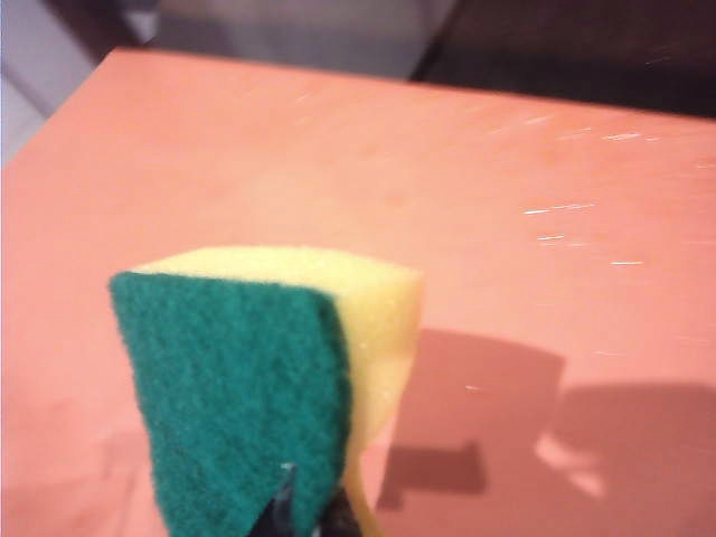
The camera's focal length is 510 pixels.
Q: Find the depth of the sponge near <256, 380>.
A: 89 millimeters
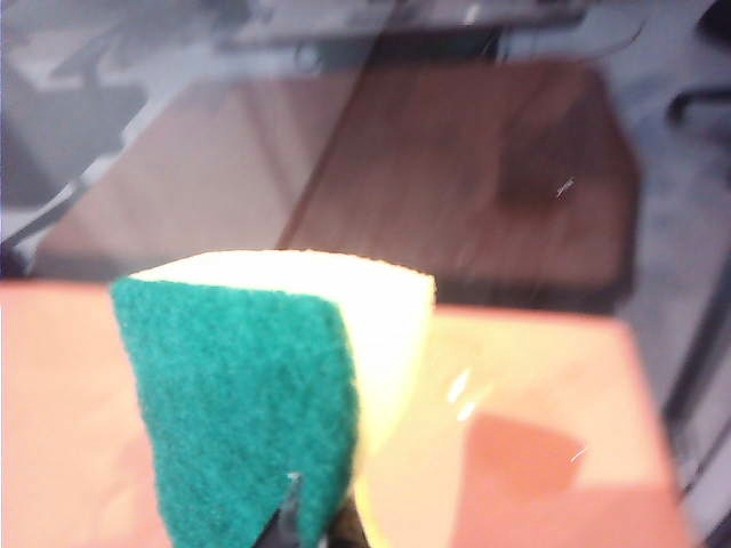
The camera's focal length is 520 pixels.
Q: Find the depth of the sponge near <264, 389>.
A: 90 millimeters
